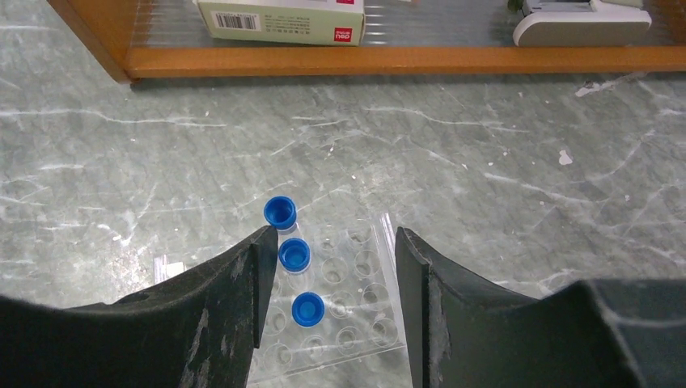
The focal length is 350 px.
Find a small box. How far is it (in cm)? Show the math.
Position in the image: (306, 22)
Edge pixels: (205, 23), (363, 23)
Size in the image = 363 − 205 = 158 px
Real size ≈ 11.1 cm
Distance from the camera = focal length × real size / size in the image = 350 × 11.1 / 158 = 24.6 cm
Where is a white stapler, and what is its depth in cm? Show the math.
Position in the image: (563, 23)
Edge pixels: (519, 23), (650, 23)
Size in the image = 650 − 519 = 131 px
Real size ≈ 10.3 cm
Distance from the camera = focal length × real size / size in the image = 350 × 10.3 / 131 = 27.5 cm
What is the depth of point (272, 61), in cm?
25.3
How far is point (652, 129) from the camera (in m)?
0.289
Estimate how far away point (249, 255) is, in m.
0.112
